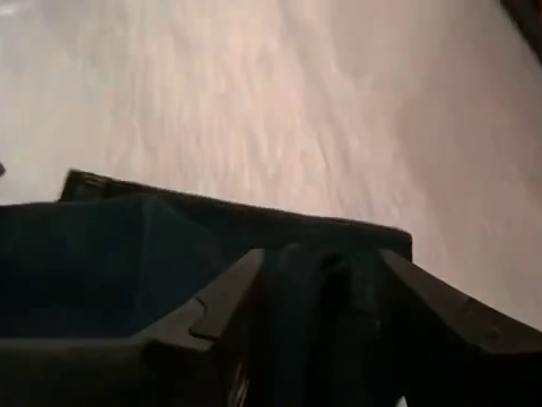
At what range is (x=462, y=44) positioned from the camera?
0.255m

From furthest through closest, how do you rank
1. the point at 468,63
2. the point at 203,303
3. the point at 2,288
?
the point at 468,63 > the point at 2,288 > the point at 203,303

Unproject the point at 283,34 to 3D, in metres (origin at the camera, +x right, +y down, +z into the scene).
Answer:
(0.010, -0.131, 0.284)

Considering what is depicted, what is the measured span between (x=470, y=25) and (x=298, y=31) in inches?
4.98

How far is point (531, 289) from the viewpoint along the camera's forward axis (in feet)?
0.596

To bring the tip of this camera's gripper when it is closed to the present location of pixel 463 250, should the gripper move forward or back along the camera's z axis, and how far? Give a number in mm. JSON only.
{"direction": "forward", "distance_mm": 87}

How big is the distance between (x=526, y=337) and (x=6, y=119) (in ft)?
1.121

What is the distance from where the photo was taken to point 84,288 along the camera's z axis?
0.570 ft

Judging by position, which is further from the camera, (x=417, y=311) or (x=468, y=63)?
(x=468, y=63)

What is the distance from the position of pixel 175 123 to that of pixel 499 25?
0.800 ft

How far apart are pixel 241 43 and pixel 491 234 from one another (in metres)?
0.221

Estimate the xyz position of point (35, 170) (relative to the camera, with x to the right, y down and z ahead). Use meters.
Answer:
(-0.163, -0.023, 0.258)

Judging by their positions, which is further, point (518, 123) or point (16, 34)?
point (16, 34)

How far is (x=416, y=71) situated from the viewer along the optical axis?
25.1 cm

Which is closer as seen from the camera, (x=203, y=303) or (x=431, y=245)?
(x=203, y=303)

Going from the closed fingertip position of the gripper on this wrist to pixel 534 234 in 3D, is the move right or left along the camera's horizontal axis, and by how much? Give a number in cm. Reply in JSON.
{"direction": "right", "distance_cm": 13.0}

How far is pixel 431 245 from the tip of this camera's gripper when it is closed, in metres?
0.117

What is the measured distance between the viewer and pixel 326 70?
0.263 metres

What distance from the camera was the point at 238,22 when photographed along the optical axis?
29.6 centimetres

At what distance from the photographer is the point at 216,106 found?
262 millimetres

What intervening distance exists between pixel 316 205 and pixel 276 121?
0.225ft

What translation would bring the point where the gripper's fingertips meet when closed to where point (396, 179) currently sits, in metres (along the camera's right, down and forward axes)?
(0.062, -0.034, 0.110)

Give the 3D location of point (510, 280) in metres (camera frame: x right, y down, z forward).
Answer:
(0.125, 0.040, 0.185)

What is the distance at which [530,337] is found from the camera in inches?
2.33

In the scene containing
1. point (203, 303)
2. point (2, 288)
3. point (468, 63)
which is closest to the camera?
point (203, 303)

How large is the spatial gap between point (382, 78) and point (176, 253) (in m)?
0.182

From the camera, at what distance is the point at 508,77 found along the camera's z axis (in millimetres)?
238
